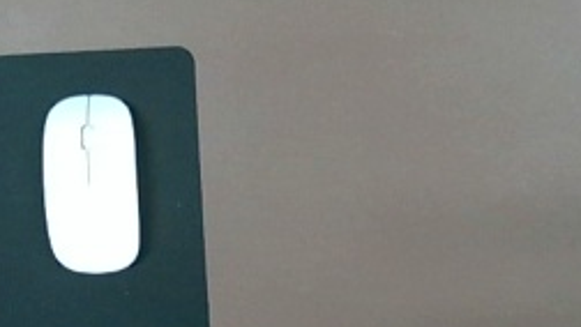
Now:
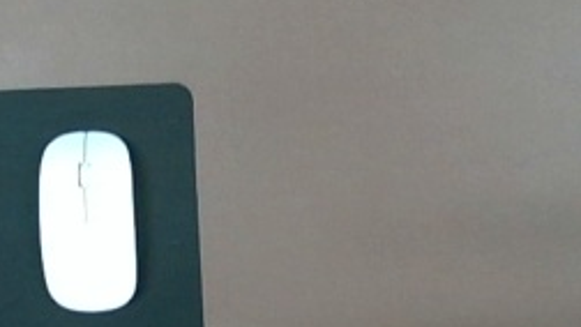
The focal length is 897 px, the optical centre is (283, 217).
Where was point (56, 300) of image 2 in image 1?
[61, 261]
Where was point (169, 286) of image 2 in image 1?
[172, 248]
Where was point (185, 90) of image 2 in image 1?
[187, 54]
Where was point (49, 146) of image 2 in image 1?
[53, 109]
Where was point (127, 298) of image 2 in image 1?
[131, 259]
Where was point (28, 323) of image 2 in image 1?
[34, 284]
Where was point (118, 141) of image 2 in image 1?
[121, 104]
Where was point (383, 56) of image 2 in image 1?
[385, 18]
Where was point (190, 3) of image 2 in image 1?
out of view
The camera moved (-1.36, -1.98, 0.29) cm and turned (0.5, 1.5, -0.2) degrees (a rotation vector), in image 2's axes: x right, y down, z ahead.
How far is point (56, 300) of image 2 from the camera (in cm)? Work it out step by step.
Match in image 1: (61, 261)
Lens distortion: small
With the camera's turn undone = (61, 261) rotated by (-0.5, -1.5, 0.2) degrees = (36, 268)
Shift in y = 268 - 300 = -32 px
Pixels from centre = 268 - 217 = 51 px
Depth = (focal length * move down - pixels from centre * move ahead) / shift = (897 * (-1.98) - 51 * 0.29) / (-32) = (-1776.06 - 14.79) / (-32) = -1790.85 / (-32) = 56.0 cm
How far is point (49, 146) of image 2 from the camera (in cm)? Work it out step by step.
Match in image 1: (53, 109)
Lens distortion: small
With the camera's turn undone = (53, 109) rotated by (-0.5, -1.5, 0.2) degrees = (28, 115)
Shift in y = 115 - 146 = -31 px
Pixels from centre = 115 - 217 = -102 px
Depth = (focal length * move down - pixels from centre * move ahead) / shift = (897 * (-1.98) - (-102) * 0.29) / (-31) = (-1776.06 - (-29.58)) / (-31) = -1746.48 / (-31) = 56.3 cm
